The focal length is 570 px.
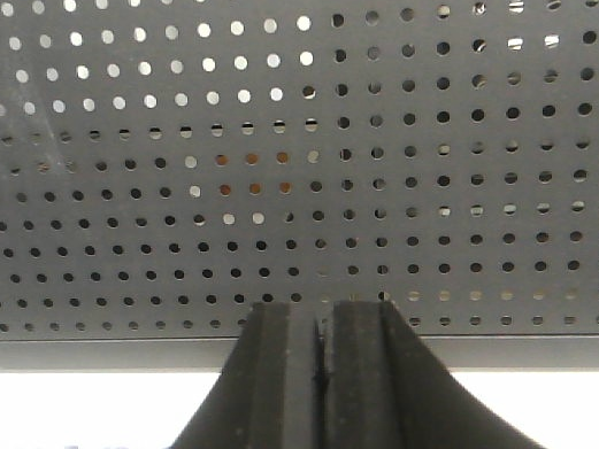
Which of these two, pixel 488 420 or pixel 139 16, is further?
pixel 139 16

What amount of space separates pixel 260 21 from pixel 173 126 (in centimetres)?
6.8

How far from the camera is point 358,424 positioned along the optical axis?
0.246ft

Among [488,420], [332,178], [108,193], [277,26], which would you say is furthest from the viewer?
[108,193]

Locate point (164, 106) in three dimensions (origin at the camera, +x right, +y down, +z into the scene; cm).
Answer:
(-6.6, -5.9, 28.1)

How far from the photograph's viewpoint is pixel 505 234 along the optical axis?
28.7 centimetres

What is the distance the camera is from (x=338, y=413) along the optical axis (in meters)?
0.077

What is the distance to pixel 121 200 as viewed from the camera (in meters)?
0.302

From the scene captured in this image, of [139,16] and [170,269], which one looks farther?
[170,269]

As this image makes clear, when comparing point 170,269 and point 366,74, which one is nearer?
point 366,74

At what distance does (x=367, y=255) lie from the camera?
0.298 metres

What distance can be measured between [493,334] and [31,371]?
270 millimetres

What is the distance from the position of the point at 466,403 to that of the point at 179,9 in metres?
0.237

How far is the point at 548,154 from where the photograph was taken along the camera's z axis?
0.872ft

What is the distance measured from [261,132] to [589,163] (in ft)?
0.517

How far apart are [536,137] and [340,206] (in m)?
0.099

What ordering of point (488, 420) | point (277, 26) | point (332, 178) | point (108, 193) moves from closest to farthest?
1. point (488, 420)
2. point (277, 26)
3. point (332, 178)
4. point (108, 193)

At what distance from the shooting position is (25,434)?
0.333 meters

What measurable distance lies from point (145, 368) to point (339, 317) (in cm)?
26.8

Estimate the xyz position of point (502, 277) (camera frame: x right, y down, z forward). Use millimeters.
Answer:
(105, 27, 293)

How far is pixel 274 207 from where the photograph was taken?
29.4cm

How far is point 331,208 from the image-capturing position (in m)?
0.290

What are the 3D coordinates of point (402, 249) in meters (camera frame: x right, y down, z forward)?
(0.053, 0.013, 0.294)
